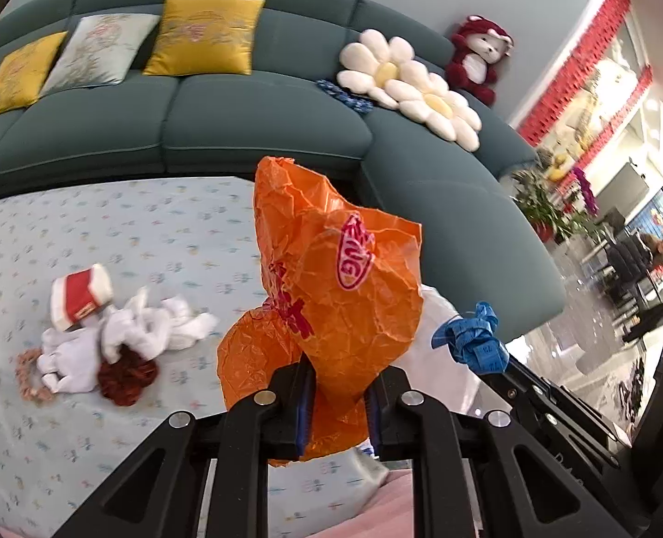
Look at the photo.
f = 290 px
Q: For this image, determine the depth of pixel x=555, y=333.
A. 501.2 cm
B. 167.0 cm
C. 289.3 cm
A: B
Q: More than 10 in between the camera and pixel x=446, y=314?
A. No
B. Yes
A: B
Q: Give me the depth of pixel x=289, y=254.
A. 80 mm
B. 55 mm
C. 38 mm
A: A
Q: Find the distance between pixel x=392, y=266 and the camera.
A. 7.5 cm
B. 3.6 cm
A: A
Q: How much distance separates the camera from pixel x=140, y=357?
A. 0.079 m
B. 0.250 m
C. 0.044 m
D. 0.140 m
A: B
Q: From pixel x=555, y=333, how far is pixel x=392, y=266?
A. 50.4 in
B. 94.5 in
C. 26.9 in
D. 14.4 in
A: B
